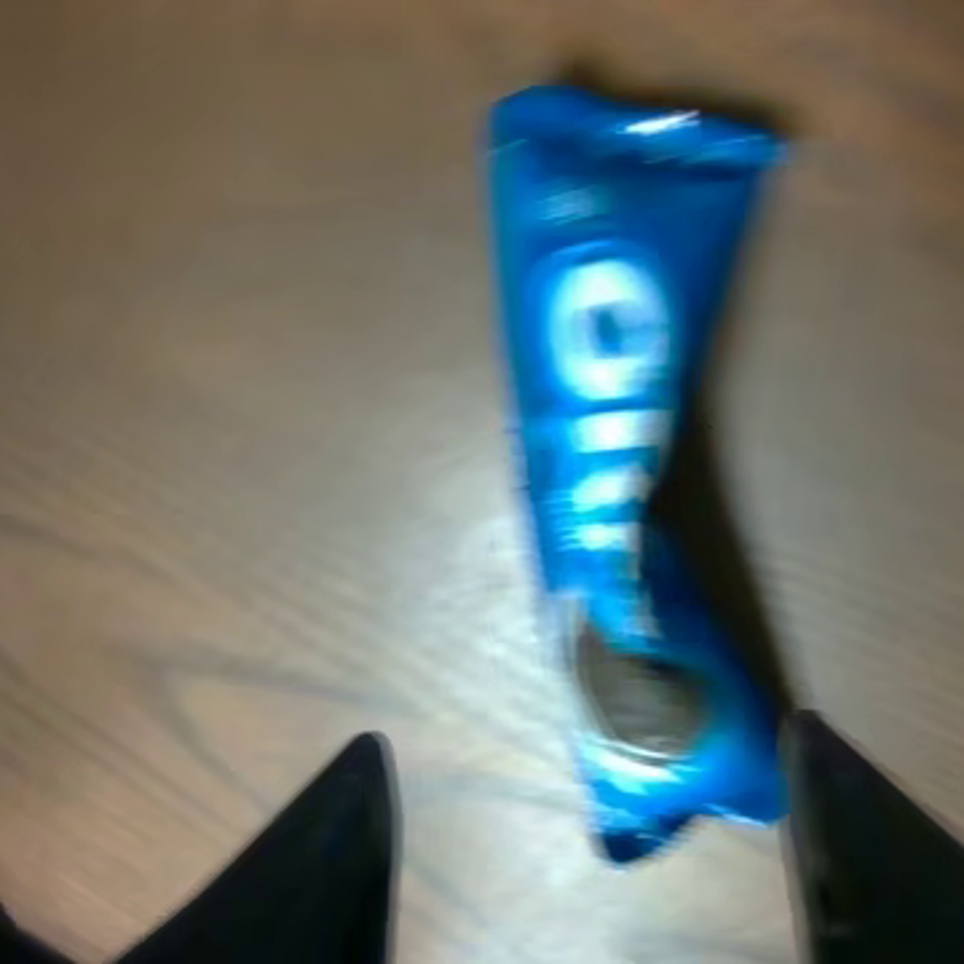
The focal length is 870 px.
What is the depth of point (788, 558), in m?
0.223
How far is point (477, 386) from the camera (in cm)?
23.5
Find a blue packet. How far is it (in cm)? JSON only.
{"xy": [622, 183], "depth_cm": 18.6}
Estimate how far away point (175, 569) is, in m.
0.285
